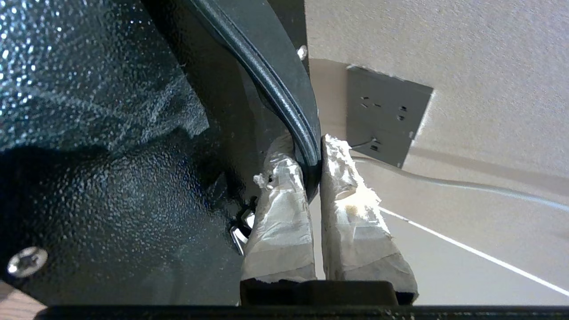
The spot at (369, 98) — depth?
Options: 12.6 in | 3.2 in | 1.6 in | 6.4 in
12.6 in

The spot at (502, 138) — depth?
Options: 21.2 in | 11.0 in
11.0 in

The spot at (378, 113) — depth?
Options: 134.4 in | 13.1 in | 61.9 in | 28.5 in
13.1 in

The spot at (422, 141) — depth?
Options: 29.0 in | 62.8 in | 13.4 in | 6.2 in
13.4 in

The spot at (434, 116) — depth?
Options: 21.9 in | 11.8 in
11.8 in

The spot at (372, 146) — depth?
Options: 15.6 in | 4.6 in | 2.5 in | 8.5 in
15.6 in

